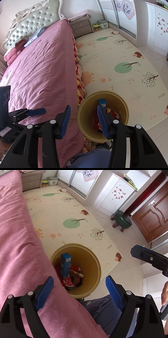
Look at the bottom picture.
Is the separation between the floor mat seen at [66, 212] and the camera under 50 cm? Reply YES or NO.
NO
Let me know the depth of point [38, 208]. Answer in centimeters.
75.5 cm
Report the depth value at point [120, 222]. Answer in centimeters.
104.6 cm
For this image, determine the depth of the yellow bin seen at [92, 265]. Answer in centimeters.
50.1 cm
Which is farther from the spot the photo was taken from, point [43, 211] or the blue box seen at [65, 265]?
point [43, 211]
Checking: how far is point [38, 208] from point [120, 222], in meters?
1.165 m
